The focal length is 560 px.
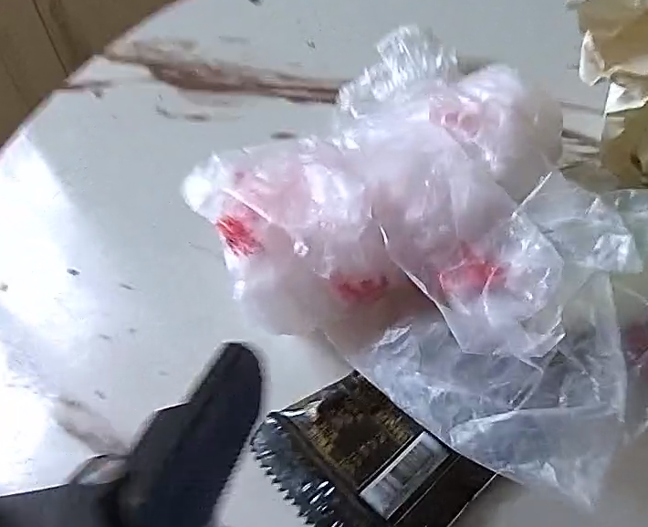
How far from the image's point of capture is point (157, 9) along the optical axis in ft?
2.359

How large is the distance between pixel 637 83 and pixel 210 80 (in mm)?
213

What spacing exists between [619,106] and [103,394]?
19.5 centimetres

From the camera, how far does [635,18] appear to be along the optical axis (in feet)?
0.452

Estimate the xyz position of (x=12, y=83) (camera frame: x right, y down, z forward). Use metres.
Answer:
(-0.359, -0.181, 0.539)

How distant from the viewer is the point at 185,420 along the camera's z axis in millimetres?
85

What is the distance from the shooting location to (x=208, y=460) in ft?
0.279

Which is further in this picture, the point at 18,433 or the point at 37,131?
the point at 37,131

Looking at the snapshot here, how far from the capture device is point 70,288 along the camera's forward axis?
21.6 centimetres

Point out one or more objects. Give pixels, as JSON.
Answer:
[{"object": "flat black serrated-edge packet", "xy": [369, 477]}]

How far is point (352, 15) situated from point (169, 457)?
27.5 centimetres

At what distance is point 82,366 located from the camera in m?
0.191

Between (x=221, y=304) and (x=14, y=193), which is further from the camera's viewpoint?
(x=14, y=193)

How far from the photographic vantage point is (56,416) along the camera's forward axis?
0.181m

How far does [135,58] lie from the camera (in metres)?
0.326

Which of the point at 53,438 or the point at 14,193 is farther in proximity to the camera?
the point at 14,193

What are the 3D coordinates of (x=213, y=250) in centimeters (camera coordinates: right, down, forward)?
(-4.2, -0.4, 20.9)

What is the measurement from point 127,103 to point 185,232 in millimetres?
120
